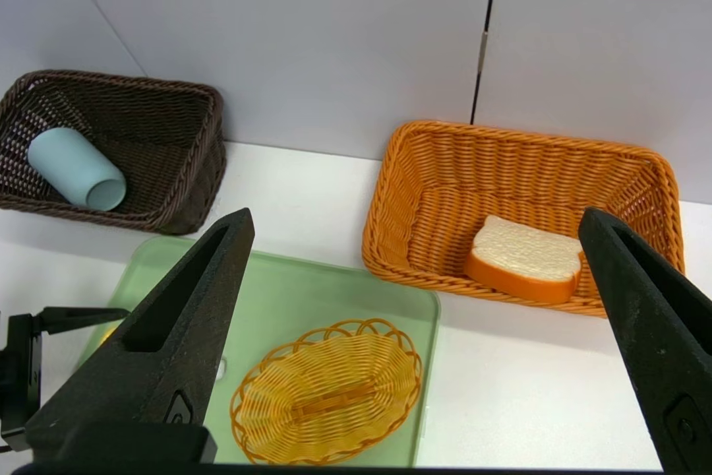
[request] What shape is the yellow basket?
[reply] Oval
[request] How far away from the viewer does the blue-grey cup near (77, 169) sit? (Unit: mm)
[reply] 512
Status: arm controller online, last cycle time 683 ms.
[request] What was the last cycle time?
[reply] 683 ms
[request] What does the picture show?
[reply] A robot gripper is held over a white table with a dark brown basket holding a blue-grey cup, an orange basket holding a slice of bread, and a yellow basket on a green tray.
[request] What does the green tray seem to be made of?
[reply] It seems to be made of plastic.
